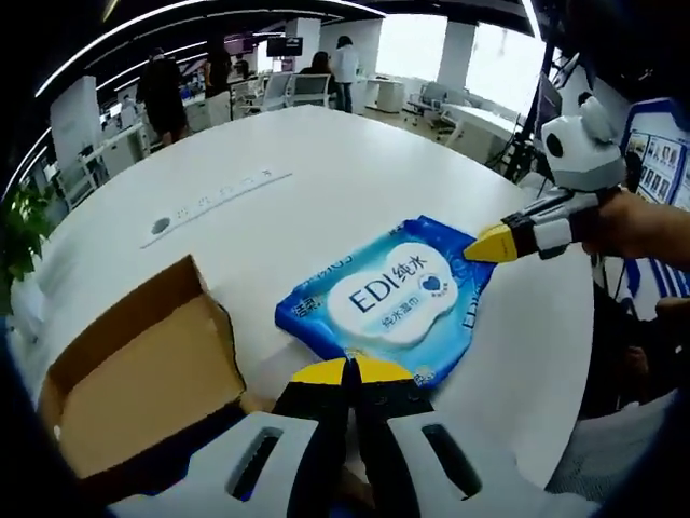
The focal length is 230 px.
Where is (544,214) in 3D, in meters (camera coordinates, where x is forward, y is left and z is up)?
(0.127, -0.148, 0.033)

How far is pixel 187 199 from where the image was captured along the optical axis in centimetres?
31.9

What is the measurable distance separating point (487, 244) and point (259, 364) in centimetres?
21.4

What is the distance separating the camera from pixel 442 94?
121.21 inches

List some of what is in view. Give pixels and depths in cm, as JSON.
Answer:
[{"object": "white table", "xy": [323, 173], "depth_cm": 38.2}]

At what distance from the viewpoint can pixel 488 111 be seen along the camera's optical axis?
3.10m

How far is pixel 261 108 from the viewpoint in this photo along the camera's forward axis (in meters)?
1.81

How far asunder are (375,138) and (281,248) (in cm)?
43.5

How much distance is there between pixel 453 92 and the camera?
2.94 meters

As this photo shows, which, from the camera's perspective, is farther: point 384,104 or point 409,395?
point 384,104

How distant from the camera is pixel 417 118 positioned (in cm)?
383.4

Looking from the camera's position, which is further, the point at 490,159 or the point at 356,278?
the point at 490,159

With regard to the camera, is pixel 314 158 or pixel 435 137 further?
pixel 435 137

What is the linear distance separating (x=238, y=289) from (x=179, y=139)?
2.70 meters

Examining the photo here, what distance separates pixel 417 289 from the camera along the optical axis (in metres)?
0.17

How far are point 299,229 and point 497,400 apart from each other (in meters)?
0.29

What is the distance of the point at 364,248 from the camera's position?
0.631ft

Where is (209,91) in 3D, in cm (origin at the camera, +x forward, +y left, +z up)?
(159.9, 154.9, 180.1)
